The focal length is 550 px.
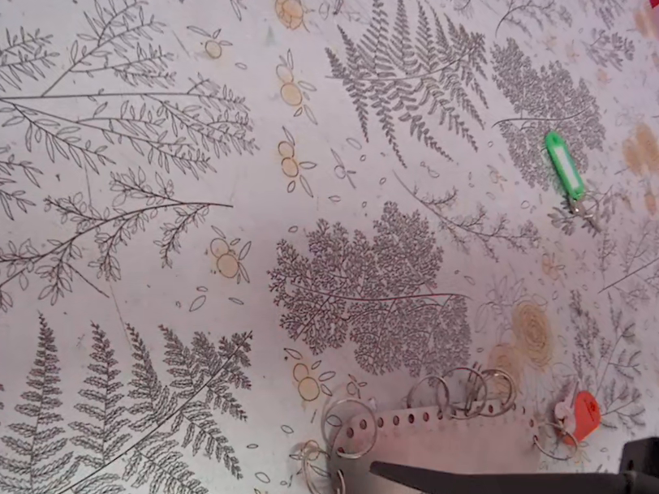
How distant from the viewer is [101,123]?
20.4cm

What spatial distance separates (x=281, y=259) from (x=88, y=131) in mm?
93

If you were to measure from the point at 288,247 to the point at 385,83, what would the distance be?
4.99 inches

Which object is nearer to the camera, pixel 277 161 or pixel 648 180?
pixel 277 161

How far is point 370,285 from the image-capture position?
0.902 feet

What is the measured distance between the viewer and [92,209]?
7.48 inches

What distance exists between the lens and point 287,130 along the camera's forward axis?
26.9 cm

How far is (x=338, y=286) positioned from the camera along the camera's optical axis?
260 millimetres

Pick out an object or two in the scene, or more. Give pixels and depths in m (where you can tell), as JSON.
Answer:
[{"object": "green key", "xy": [564, 162], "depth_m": 0.436}, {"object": "red key", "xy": [586, 415], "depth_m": 0.364}, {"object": "keyring", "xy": [416, 398]}]

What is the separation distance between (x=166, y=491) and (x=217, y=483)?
0.068 feet

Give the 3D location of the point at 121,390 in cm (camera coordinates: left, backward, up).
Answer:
(7.3, -17.6, -4.7)

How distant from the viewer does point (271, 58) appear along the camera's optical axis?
0.28m

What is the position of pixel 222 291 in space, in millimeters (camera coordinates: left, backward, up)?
(44, -217, -17)

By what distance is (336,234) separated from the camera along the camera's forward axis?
0.27 metres

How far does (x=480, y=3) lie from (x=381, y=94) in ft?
0.49

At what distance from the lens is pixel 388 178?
0.31 meters

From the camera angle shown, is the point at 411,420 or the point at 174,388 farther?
the point at 411,420

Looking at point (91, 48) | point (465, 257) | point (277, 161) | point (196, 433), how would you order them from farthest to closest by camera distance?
point (465, 257)
point (277, 161)
point (91, 48)
point (196, 433)
